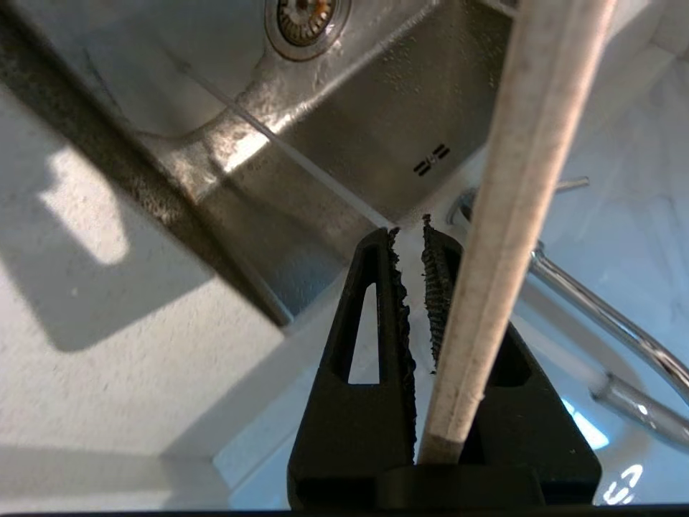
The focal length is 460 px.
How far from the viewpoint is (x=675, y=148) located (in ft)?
1.928

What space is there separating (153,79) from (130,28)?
4.8cm

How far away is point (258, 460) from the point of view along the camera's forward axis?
0.520 meters

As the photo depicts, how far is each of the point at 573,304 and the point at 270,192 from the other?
35.9 cm

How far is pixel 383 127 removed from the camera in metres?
0.553

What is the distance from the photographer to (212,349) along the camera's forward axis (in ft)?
1.241

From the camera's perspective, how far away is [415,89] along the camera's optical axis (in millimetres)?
569

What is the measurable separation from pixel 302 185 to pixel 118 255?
1.009ft

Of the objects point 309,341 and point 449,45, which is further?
point 449,45

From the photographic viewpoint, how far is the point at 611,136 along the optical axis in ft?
1.996

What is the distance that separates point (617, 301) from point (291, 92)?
17.75 inches

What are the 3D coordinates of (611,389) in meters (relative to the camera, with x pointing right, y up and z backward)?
(0.178, -0.088, -0.300)

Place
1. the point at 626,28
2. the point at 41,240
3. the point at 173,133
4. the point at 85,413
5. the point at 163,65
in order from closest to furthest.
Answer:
the point at 41,240 → the point at 85,413 → the point at 163,65 → the point at 173,133 → the point at 626,28

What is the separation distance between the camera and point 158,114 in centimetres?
45.5

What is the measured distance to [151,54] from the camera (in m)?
0.414

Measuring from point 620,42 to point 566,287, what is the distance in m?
0.335

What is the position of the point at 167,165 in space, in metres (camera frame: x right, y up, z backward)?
(-0.185, 0.097, -0.493)

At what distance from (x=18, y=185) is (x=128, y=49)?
25.7cm

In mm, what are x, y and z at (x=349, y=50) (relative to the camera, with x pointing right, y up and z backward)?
(5, 255, -567)

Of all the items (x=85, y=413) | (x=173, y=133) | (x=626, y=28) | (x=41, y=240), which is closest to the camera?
(x=41, y=240)

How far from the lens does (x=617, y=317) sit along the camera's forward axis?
1.488 feet

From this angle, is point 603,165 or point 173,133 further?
point 603,165

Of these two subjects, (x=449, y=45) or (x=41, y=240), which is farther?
(x=449, y=45)
